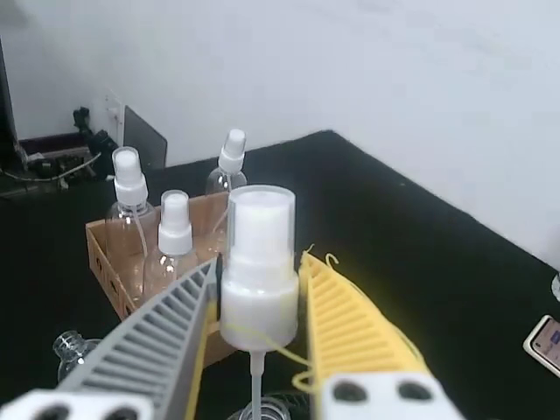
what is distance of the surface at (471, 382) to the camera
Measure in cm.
It's about 37.7 cm away.

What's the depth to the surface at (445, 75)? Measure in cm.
Its depth is about 63.2 cm.

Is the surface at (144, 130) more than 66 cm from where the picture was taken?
Yes

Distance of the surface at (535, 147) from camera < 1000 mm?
Yes

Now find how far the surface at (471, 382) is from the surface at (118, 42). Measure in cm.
The distance is about 150.2 cm.

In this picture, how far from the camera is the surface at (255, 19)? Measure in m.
Around 0.901 m.

